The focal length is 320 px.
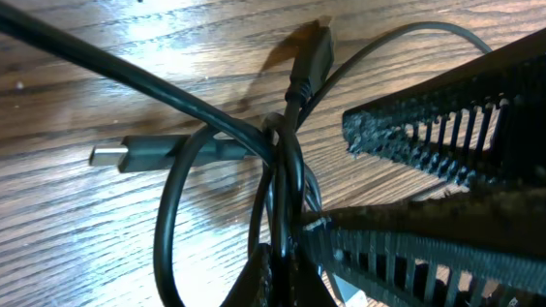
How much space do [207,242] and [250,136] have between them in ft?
0.22

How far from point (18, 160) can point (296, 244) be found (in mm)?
87

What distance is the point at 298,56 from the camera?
126 mm

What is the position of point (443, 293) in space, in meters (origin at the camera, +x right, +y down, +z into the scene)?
(0.046, 0.038, 0.084)

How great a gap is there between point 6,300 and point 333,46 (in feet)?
0.51

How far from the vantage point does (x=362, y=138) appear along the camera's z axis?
0.428 ft

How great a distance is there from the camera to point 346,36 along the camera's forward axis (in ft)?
0.48

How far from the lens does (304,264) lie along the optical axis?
0.08m

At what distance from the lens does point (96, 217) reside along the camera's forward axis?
0.11 metres

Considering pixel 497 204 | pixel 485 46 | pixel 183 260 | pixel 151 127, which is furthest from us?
pixel 485 46

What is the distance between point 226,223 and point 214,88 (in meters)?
0.06

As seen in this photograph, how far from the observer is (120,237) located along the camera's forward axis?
0.12m

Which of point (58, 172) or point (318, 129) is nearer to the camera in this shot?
point (58, 172)

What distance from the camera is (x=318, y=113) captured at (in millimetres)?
152

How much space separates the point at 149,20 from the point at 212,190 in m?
0.07

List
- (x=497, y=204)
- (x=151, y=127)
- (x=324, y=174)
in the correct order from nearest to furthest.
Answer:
1. (x=497, y=204)
2. (x=151, y=127)
3. (x=324, y=174)

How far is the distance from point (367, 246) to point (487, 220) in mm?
31

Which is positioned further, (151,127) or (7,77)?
(151,127)

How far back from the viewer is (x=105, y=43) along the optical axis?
98 mm

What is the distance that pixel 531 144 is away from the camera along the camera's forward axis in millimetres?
107

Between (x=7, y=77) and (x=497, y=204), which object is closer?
(x=497, y=204)

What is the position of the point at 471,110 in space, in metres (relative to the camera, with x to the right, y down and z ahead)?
(0.071, -0.015, 0.109)

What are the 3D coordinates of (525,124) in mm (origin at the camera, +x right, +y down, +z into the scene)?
(87, -10, 104)
